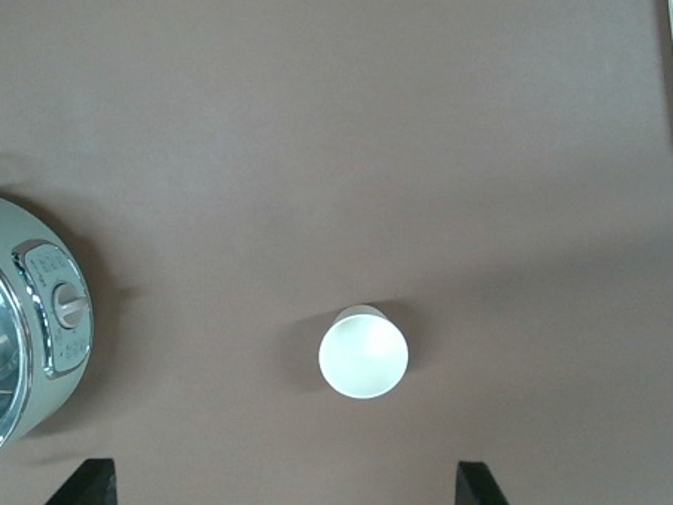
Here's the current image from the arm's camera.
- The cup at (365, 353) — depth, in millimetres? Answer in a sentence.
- The depth of the cup at (365, 353) is 503 millimetres.
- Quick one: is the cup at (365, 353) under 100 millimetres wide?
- yes
